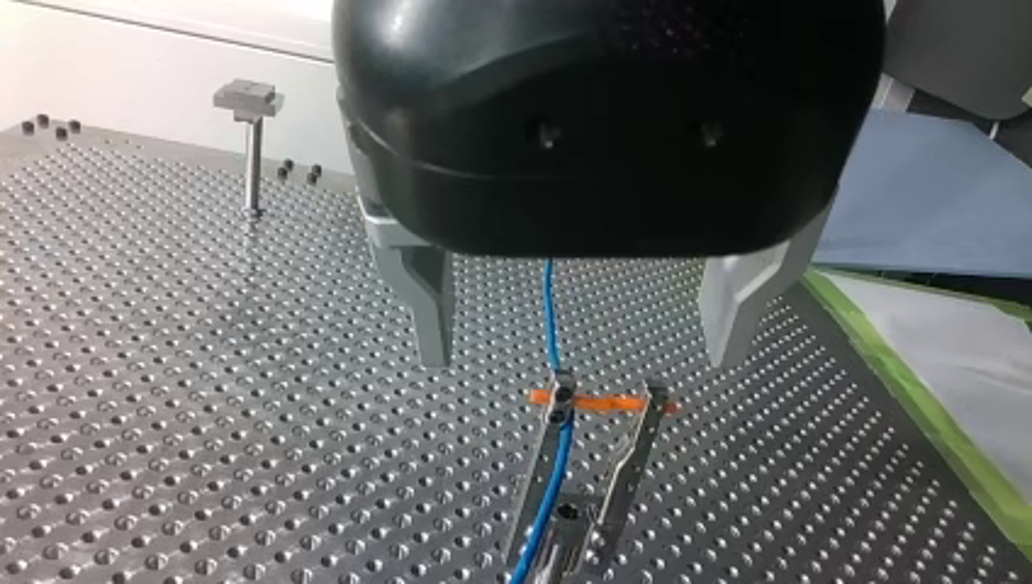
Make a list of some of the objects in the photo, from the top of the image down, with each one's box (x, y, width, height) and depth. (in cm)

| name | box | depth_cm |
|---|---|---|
| metal clamp fixture | [214, 80, 71, 139] | 59.4 |
| metal post | [243, 117, 20, 100] | 62.2 |
| metal clamp fixture | [504, 372, 168, 212] | 21.2 |

